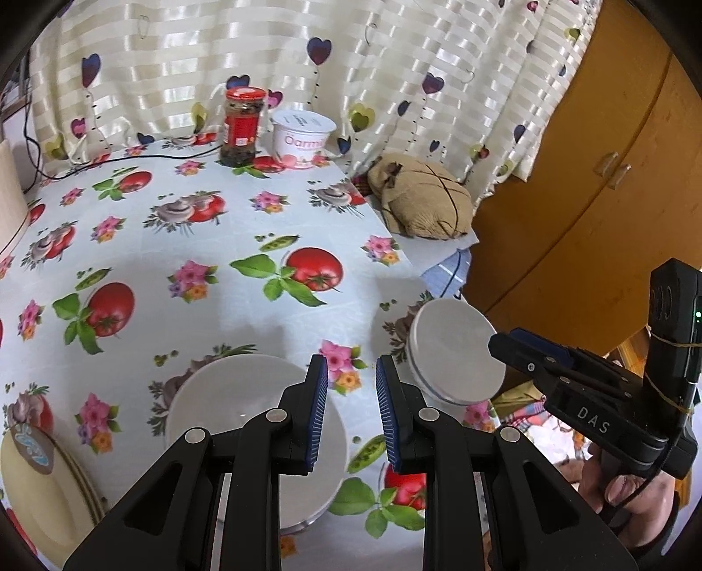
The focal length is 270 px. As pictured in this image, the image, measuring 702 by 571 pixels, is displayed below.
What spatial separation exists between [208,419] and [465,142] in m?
0.913

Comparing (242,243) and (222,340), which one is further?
(242,243)

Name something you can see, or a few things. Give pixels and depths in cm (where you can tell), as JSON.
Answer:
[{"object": "single white bowl", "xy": [452, 352], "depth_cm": 22.9}, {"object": "yogurt tub", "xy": [302, 138], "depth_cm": 38.3}, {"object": "wooden cabinet", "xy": [592, 176]}, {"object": "red-lidded jar", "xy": [240, 128], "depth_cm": 33.7}]

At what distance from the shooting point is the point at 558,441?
568mm

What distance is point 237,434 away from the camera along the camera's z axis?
72mm

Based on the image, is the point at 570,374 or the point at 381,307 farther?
the point at 381,307

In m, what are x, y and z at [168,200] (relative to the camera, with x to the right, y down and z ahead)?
(-0.261, -0.137, 0.309)

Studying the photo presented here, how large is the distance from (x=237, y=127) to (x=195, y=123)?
0.573 feet

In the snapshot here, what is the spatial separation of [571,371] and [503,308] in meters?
0.922

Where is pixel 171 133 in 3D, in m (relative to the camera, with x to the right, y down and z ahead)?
(-0.359, -0.327, 0.385)

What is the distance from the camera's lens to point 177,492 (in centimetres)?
4.2

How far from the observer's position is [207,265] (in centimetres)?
27.0

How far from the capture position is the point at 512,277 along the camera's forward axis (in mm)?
847

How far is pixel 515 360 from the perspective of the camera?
14.5 cm

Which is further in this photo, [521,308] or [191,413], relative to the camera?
[521,308]

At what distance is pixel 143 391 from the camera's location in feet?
0.574

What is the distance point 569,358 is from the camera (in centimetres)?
14.3

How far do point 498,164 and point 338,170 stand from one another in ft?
1.800
